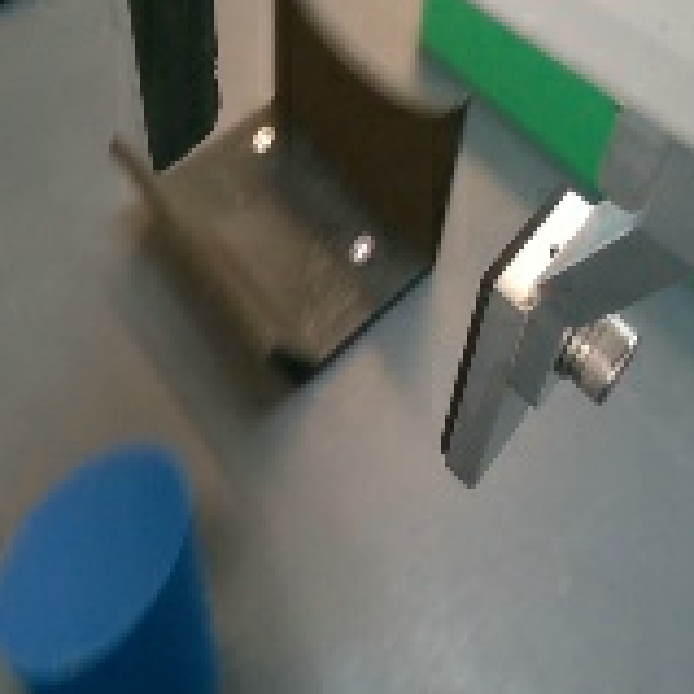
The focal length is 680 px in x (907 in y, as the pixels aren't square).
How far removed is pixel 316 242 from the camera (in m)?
0.334

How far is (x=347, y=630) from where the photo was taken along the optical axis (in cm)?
25.4

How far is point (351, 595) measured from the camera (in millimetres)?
260

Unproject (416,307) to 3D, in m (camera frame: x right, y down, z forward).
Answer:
(0.032, -0.014, 0.329)

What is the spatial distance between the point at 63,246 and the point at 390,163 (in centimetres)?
16.4

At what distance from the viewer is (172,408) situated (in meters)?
0.292

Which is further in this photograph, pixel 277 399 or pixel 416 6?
pixel 416 6

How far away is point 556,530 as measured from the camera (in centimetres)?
28.1

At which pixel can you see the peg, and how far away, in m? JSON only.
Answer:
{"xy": [102, 617], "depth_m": 0.148}

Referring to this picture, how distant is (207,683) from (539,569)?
0.134 m

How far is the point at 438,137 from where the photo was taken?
297 millimetres

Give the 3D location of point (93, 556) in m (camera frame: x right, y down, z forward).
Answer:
(-0.060, 0.037, 0.155)

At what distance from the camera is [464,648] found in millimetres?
255

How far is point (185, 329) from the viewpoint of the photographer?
31.3cm

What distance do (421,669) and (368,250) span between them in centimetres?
14.9

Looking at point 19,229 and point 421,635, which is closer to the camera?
point 421,635

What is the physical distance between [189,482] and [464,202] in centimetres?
18.2

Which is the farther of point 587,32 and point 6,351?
point 6,351
